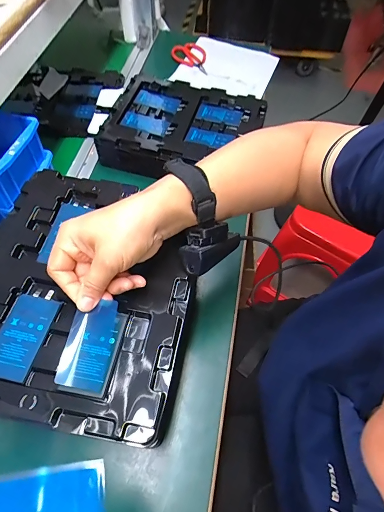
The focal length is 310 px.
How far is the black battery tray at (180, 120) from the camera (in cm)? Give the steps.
Endpoints: (120, 97), (262, 127)
True size ≈ 28.1 cm
Size in pixels = √((262 - 120)² + (127 - 97)²) = 145 px
Depth = focal length · true size / size in pixels = 310 · 28.1 / 145 = 60.1 cm
